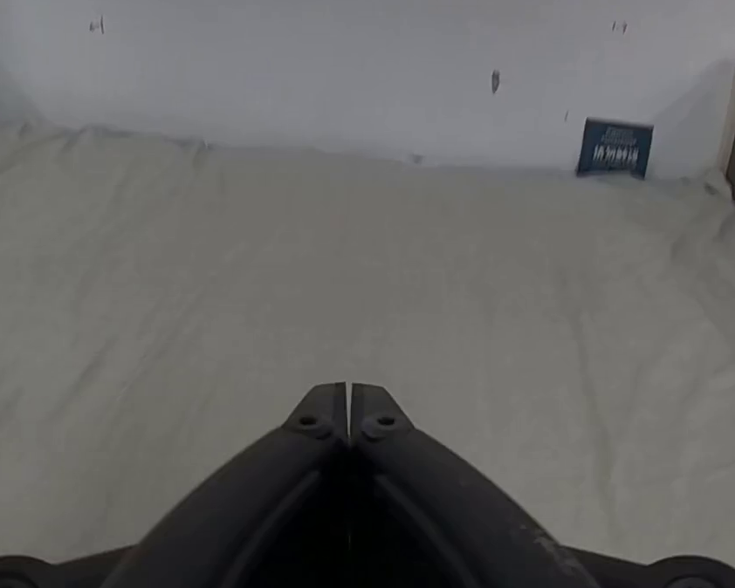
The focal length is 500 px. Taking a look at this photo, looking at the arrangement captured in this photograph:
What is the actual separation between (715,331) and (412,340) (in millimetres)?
364

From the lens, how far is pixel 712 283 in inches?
23.14

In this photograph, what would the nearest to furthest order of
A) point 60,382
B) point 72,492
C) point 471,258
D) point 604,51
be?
1. point 72,492
2. point 60,382
3. point 471,258
4. point 604,51

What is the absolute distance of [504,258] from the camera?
653 millimetres

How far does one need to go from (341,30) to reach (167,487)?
93.4 cm

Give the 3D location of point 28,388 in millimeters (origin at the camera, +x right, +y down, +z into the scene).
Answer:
(-305, 104, 386)

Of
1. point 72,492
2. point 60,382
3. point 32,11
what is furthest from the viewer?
point 32,11

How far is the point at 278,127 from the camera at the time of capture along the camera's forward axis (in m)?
1.076

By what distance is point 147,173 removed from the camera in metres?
0.830

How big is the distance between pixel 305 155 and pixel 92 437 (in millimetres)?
743

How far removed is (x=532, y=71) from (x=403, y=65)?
0.928 ft

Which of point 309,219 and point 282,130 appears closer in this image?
point 309,219

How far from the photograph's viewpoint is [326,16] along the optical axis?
930 mm

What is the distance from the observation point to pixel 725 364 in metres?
0.455

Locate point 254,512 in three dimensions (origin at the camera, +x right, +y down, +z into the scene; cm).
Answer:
(-1.7, 3.5, 7.2)

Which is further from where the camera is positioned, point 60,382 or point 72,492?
point 60,382

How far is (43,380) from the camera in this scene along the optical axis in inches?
15.63

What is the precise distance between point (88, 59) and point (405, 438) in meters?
1.323

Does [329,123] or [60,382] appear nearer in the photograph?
[60,382]

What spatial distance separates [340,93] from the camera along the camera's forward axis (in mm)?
1020

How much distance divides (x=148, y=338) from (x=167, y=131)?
823 mm

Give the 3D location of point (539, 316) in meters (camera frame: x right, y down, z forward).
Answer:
(0.193, 0.031, 0.543)

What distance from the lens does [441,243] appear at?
683mm
